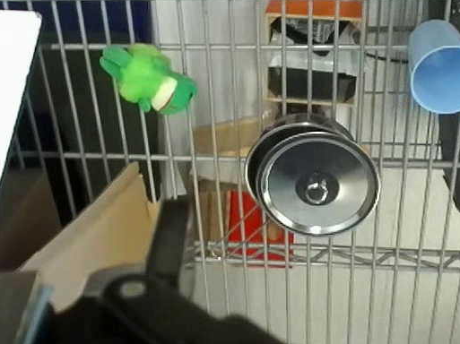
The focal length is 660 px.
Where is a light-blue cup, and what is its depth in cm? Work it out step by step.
Pixel: (446, 64)
Endpoints: (447, 22), (447, 113)
Apparent span = 113 - 22 = 91 px
Actual span ≈ 6.5 cm
Distance = focal length × actual span / apparent span = 660 × 6.5 / 91 = 47.1 cm
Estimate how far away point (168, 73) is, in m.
0.518
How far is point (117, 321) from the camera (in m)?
0.107
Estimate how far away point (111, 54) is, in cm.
50.9
